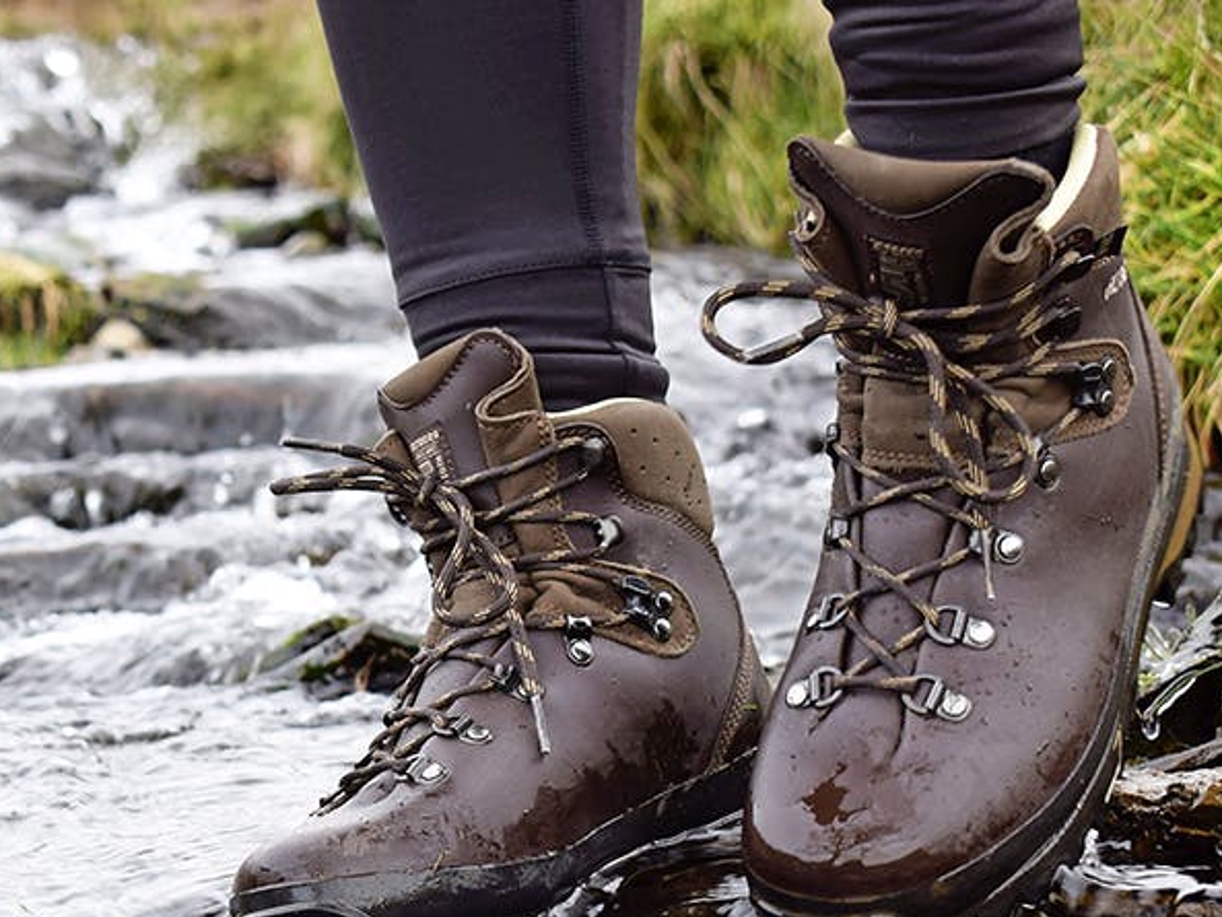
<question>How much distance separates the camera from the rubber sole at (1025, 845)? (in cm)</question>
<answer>81.2cm</answer>
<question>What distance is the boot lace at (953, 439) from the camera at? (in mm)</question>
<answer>853mm</answer>
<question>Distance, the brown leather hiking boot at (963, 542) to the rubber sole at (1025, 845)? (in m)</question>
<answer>0.099m</answer>
